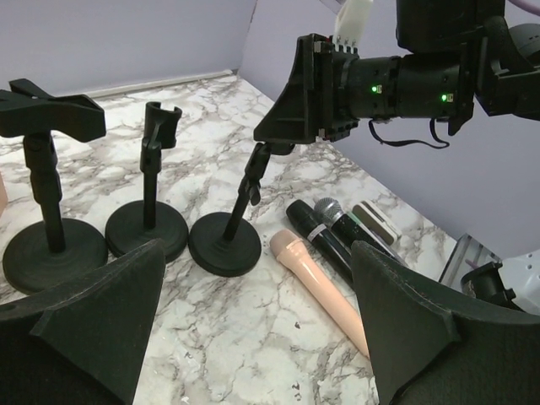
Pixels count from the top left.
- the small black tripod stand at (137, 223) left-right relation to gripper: left
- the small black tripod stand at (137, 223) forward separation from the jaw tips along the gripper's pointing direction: 19.7 centimeters
